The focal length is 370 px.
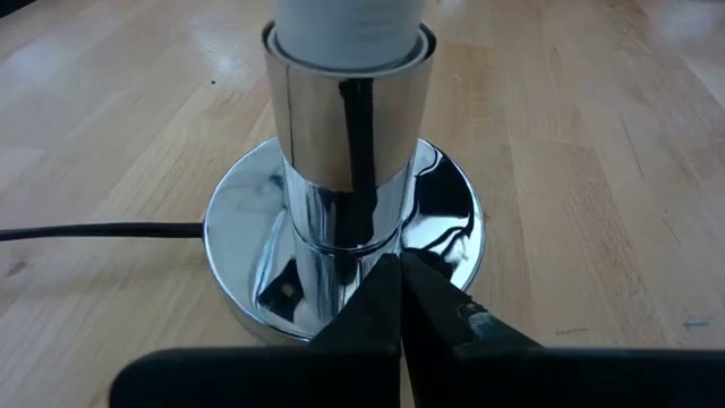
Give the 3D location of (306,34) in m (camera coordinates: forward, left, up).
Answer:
(0.073, 0.012, 0.034)

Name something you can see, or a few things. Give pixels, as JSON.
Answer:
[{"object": "black cord", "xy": [102, 231]}]

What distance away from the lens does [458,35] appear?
0.739ft

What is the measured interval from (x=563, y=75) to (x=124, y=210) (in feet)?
0.736

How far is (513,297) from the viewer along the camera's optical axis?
0.121m

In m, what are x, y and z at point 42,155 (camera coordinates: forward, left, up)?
(0.150, 0.134, 0.021)

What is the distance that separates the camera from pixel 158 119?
16.7 cm

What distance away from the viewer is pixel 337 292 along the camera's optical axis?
4.48 inches

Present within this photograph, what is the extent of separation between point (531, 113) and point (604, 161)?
0.040 metres

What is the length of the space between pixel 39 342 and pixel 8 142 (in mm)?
100

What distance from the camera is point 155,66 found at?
0.192 metres

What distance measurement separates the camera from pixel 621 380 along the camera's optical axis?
0.119ft

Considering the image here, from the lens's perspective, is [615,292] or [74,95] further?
[74,95]

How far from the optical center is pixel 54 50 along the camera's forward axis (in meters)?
0.197

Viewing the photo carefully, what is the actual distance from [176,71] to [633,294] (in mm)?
224

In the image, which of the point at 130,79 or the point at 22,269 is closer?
the point at 22,269

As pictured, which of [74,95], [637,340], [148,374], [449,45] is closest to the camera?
[148,374]

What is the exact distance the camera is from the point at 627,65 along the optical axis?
0.213m
